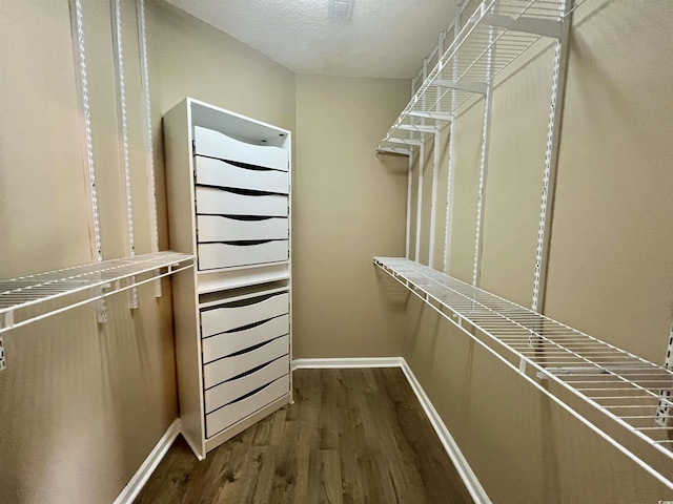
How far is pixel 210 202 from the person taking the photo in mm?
1576

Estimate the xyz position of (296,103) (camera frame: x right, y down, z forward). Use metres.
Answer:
(-0.32, -1.18, 2.39)

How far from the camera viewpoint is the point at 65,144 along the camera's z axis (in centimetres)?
105

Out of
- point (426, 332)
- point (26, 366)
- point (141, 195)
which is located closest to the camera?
point (26, 366)

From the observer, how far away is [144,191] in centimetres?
151

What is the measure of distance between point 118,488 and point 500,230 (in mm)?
1977

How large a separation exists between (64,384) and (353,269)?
190 centimetres

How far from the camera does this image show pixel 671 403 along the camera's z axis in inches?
19.2

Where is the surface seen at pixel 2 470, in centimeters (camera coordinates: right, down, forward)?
(-92, 61, 83)

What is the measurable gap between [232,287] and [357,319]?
4.04 ft

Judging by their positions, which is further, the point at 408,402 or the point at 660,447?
the point at 408,402

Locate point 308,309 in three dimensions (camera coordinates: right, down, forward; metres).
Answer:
(-0.24, 0.49, 2.57)

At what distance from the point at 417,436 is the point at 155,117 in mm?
2354

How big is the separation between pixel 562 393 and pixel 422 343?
1338mm

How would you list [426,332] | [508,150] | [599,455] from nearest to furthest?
[599,455]
[508,150]
[426,332]

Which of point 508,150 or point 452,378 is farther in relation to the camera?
point 452,378

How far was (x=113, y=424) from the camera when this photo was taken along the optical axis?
128 centimetres

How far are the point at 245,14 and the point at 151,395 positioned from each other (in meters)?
2.14

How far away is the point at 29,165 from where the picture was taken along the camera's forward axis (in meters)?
0.92

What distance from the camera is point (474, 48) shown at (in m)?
1.50

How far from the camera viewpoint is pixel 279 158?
1900 millimetres

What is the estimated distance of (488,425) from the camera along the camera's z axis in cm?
131

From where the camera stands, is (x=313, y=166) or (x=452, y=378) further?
(x=313, y=166)
